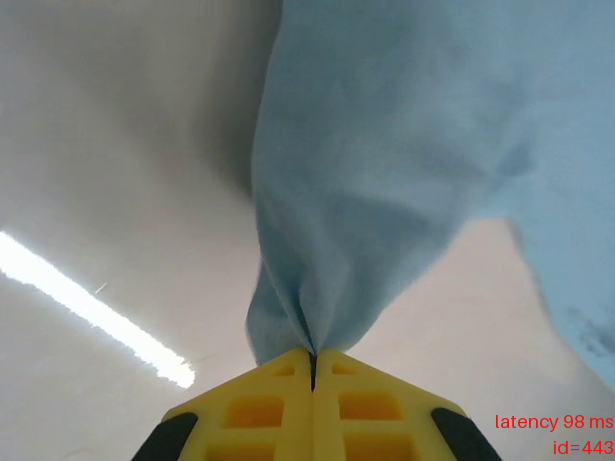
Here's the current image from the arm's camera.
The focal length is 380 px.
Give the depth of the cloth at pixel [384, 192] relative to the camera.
Its depth is about 6.9 inches.

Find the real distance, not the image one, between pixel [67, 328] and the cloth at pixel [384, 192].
I'd say 5.4 inches.

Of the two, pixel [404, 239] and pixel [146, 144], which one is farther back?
It's pixel [404, 239].

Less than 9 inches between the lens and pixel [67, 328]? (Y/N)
Y.

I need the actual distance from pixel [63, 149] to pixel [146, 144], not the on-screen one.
approx 0.9 inches

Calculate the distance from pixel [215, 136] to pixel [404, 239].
Best guess: 4.2 inches.

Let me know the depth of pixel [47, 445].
5.6 inches.

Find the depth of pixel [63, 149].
4.3 inches, roughly.

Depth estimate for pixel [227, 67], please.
4.8 inches.

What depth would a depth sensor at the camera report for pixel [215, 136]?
Somewhere near 5.0 inches.

